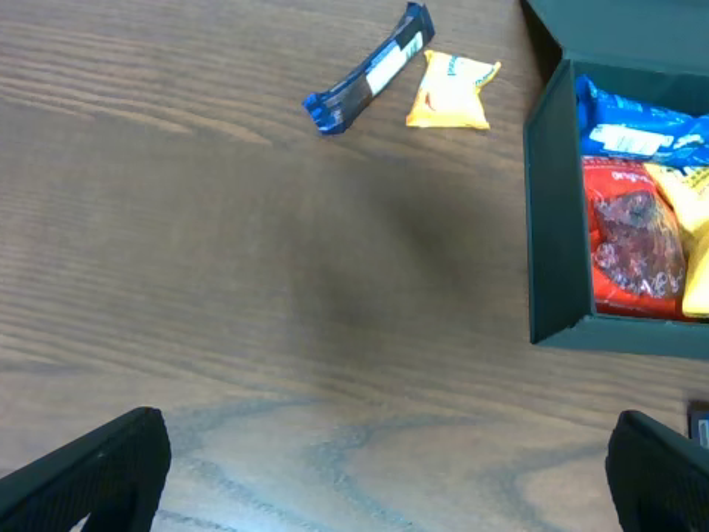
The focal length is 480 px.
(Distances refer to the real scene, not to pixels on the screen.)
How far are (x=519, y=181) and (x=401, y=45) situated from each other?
0.466 feet

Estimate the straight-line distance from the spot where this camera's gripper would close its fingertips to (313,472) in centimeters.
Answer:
22.1

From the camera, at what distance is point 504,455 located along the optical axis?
298 mm

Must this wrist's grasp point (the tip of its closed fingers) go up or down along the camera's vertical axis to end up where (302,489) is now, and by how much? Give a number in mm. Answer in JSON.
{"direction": "down", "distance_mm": 101}

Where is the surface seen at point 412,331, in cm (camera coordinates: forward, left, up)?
(32.5, -4.0, -4.5)

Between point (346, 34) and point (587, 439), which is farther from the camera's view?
point (346, 34)

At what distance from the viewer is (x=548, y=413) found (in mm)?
308

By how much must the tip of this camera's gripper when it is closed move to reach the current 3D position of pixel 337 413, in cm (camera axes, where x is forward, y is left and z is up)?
(21.1, 1.6, -5.9)

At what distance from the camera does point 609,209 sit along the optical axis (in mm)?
315

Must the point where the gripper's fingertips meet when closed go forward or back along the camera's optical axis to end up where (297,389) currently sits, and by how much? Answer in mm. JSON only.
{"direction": "forward", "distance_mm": 215}

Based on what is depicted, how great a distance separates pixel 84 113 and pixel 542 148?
346 mm

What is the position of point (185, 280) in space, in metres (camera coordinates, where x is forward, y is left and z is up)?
(0.334, 0.114, -0.010)

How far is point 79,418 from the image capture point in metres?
0.302

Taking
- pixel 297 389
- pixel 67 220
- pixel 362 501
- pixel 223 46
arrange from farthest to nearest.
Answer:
pixel 223 46 → pixel 67 220 → pixel 297 389 → pixel 362 501

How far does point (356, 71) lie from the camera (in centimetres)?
35.9

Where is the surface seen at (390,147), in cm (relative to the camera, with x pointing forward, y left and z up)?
(37.4, -2.9, 9.3)

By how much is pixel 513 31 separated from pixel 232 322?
1.139 feet

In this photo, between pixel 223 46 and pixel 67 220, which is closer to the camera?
pixel 67 220

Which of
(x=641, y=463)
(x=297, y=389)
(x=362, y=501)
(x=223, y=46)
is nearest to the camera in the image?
(x=641, y=463)

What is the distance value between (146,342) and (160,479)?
0.794 ft

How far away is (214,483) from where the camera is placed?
0.290m

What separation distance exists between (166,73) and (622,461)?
41.2 cm

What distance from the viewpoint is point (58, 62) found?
393mm

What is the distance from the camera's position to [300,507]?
287mm

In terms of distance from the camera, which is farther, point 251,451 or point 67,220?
point 67,220

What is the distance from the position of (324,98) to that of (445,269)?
0.154 meters

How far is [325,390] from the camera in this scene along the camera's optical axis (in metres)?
0.310
